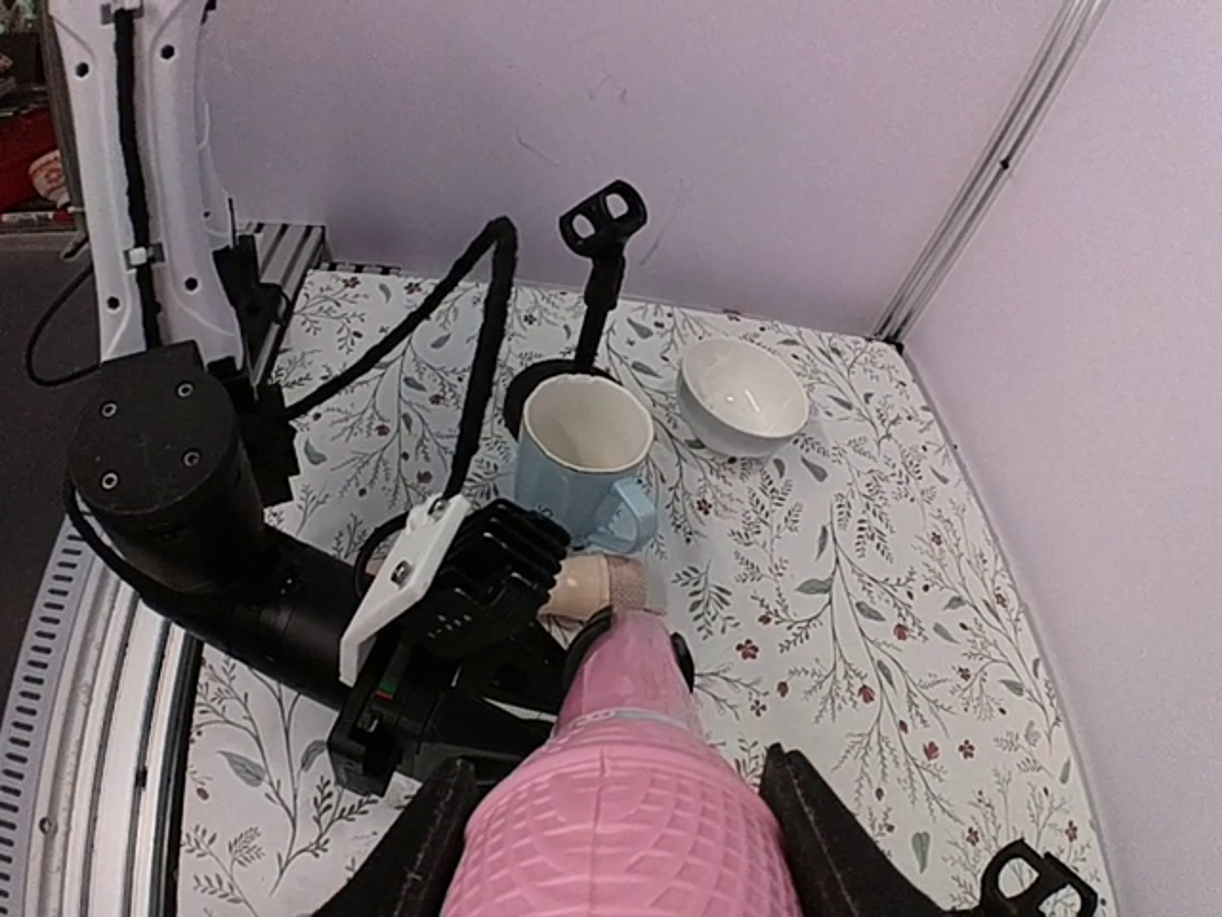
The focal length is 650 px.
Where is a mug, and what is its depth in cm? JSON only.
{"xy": [587, 434], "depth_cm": 42.5}
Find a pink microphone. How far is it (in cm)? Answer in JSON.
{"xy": [625, 820], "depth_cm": 7.1}
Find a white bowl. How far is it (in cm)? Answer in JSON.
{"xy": [745, 402], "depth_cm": 55.9}
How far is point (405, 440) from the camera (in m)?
0.484
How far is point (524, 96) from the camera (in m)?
0.563
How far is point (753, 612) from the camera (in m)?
0.460
